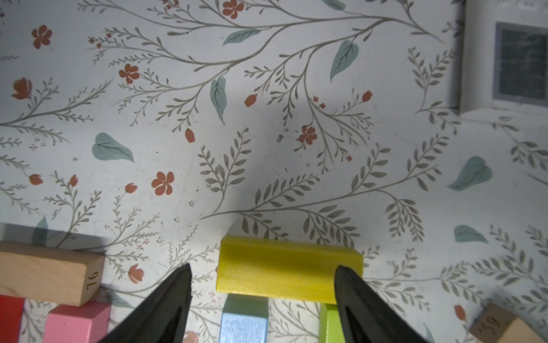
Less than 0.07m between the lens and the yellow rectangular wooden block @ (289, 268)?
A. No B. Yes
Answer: A.
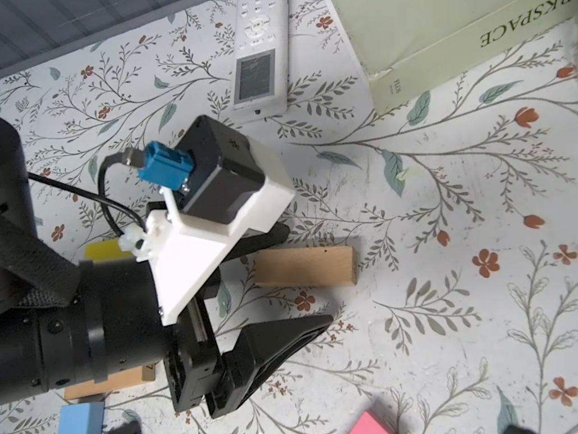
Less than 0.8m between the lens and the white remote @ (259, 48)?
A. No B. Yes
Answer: B.
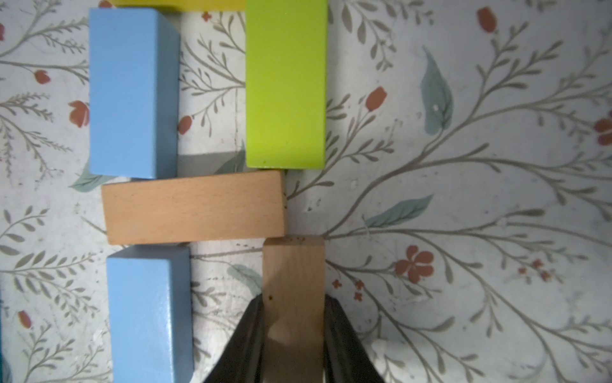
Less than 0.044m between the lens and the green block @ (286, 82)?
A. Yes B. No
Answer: B.
